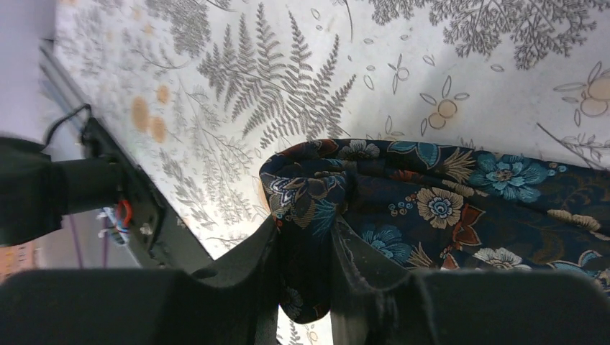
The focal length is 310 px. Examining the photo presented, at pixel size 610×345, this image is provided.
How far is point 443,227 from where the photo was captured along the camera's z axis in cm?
14.9

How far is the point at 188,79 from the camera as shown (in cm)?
28.7

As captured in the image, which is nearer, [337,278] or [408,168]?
[337,278]

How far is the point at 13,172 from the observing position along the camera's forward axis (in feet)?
0.915

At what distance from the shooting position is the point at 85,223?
498 mm

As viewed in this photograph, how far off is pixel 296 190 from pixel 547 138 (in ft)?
0.390

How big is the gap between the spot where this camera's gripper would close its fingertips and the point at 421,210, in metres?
0.056

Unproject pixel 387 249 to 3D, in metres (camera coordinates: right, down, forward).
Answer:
(0.036, 0.033, 0.141)

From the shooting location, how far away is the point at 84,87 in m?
0.428

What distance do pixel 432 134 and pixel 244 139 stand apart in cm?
14.9

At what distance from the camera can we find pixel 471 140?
0.159 meters

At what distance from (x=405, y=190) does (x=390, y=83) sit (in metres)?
0.066

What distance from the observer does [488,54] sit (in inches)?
5.85

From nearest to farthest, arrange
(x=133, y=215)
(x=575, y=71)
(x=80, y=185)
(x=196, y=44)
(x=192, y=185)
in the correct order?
1. (x=575, y=71)
2. (x=196, y=44)
3. (x=192, y=185)
4. (x=80, y=185)
5. (x=133, y=215)

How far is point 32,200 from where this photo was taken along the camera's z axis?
291 millimetres

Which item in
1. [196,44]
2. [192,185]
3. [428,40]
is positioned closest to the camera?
[428,40]

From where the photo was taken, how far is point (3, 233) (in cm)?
27.8

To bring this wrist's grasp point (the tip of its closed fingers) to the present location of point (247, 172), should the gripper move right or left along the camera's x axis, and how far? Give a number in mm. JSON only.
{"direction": "left", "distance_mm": 50}

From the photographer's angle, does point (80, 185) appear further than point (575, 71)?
Yes

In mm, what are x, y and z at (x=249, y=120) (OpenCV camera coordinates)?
(-47, -45, 249)

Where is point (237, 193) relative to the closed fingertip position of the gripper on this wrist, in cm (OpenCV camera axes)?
(-6.1, -0.3, 12.2)

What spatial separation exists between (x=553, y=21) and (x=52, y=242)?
2.726ft

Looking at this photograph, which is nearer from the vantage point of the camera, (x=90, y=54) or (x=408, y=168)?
(x=408, y=168)

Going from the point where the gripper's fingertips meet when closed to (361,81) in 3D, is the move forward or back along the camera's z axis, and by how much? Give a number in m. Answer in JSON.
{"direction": "forward", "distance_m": 0.039}

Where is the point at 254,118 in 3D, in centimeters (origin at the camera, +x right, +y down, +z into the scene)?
(-4.2, -4.5, 24.6)

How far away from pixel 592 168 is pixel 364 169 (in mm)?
97

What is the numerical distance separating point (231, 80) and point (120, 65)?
0.640 ft
